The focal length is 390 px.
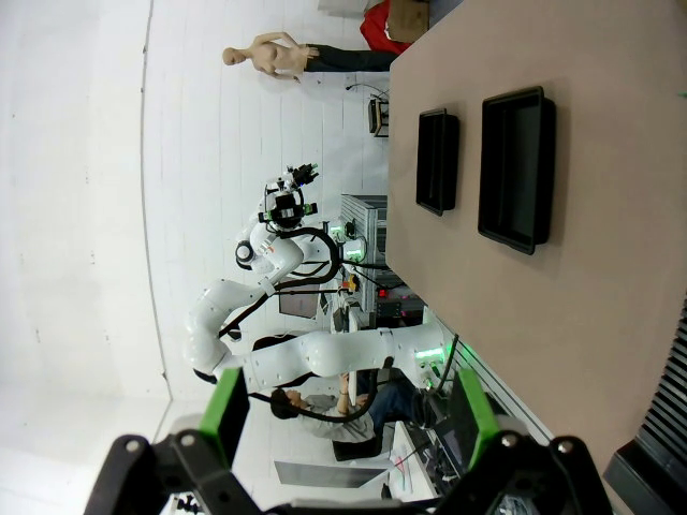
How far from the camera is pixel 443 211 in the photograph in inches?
28.07

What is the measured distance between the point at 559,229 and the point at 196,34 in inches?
151.37

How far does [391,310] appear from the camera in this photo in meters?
2.271

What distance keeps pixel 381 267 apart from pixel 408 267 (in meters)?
1.152

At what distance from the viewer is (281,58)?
2.910 m

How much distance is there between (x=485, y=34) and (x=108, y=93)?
3.831 m

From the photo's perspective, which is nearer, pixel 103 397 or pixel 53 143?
pixel 53 143

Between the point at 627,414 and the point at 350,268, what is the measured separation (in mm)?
2035

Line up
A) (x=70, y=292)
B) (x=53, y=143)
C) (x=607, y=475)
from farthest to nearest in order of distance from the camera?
(x=70, y=292) > (x=53, y=143) > (x=607, y=475)

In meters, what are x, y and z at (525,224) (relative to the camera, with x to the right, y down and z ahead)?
(0.231, -0.054, 0.447)

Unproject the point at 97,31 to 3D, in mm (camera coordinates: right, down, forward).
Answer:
(-2533, -2420, 2807)

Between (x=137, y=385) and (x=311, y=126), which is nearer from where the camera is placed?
(x=311, y=126)

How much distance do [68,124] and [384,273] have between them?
11.357 feet

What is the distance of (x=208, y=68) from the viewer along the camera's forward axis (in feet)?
10.377

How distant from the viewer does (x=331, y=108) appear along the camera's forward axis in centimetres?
347.7

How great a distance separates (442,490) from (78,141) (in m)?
4.105

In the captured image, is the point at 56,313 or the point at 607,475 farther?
the point at 56,313

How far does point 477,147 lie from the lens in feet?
1.853

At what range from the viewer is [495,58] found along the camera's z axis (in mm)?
474

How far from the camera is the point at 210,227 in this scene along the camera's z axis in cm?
354.3

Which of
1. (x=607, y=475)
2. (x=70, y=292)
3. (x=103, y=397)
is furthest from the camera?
(x=103, y=397)

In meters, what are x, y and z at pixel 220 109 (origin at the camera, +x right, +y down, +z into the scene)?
(-1.162, -1.484, 3.287)

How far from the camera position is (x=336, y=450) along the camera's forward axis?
10.180 ft
